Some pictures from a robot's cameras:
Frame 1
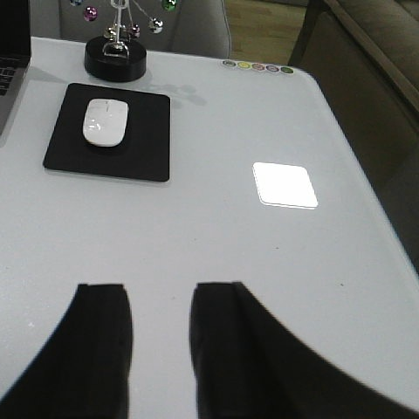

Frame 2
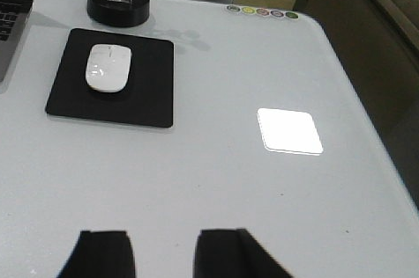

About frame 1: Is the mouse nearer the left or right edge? left
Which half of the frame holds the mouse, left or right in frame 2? left
